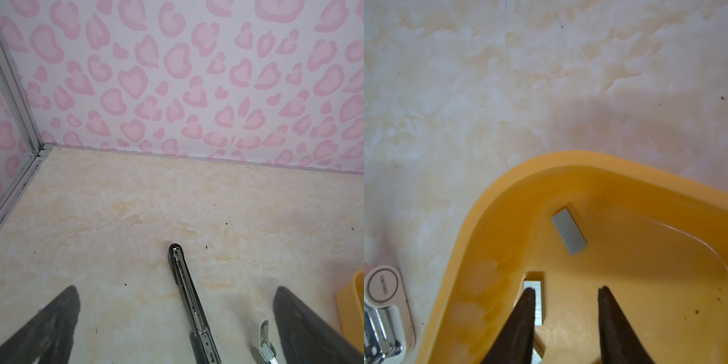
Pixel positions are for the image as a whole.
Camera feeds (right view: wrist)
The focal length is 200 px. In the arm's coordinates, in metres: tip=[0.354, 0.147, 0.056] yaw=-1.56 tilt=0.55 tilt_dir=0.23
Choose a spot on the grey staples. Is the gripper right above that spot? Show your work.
Grey staples: pixel (569, 231)
Spot straight below the gripper: (571, 266)
Offset right in the image ≈ -0.002 m
Offset up in the image ≈ 0.022 m
Image right, in the arm's axes = (cos(yaw), sin(yaw)) = (cos(-1.56), sin(-1.56)) = (0.011, -1.000)
Image up, in the arm's axes = (-sin(yaw), cos(yaw)) = (1.000, 0.011)
Move = offset right * image right + offset up * image up = -0.002 * (0.011, -1.000) + 0.022 * (1.000, 0.011) = (0.022, 0.002) m
New position = tip + move = (0.354, 0.147) + (0.022, 0.002) = (0.376, 0.149) m
Distance to move = sqrt(0.022^2 + 0.002^2) = 0.022 m
Lined up (within 0.02 m)? 0.022 >= 0.02, so no
